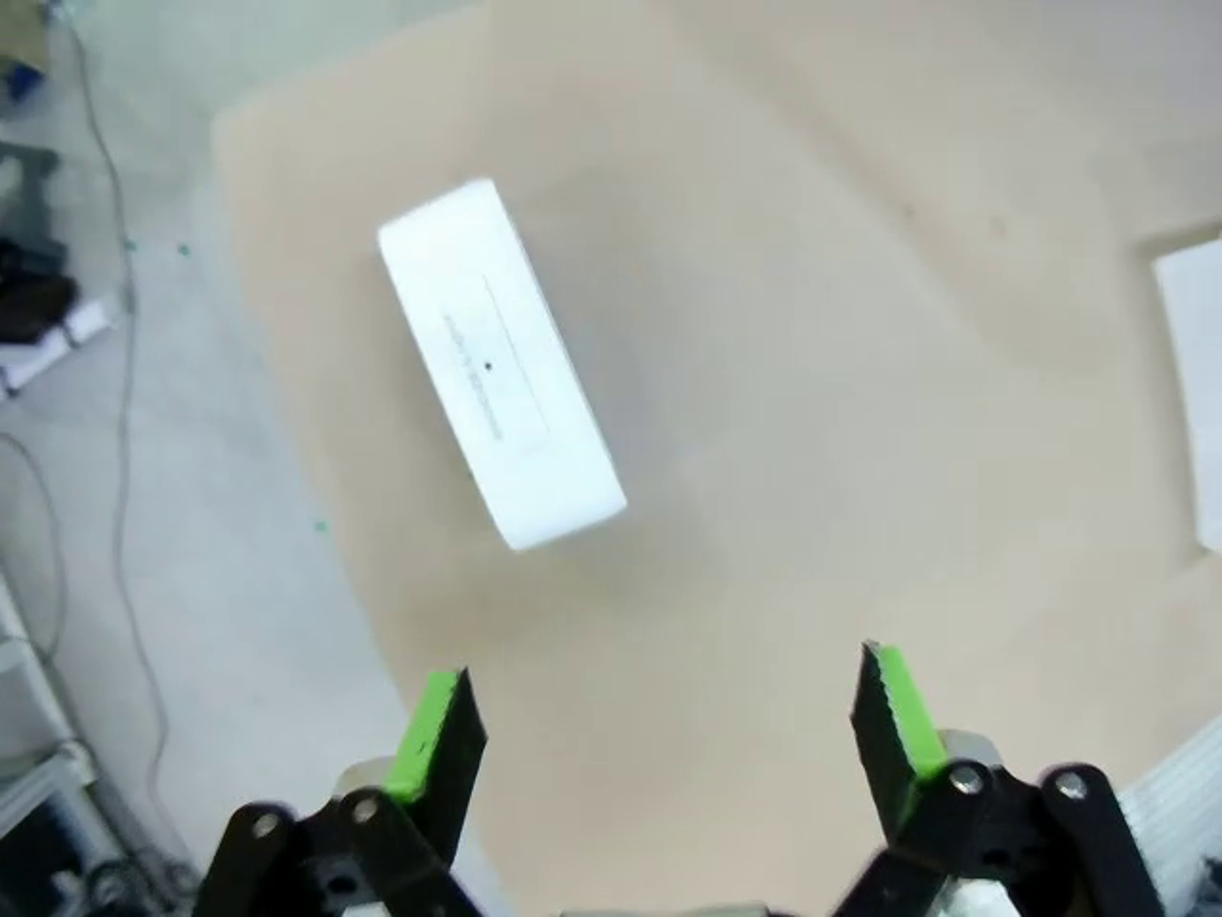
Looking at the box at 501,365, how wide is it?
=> 49 millimeters
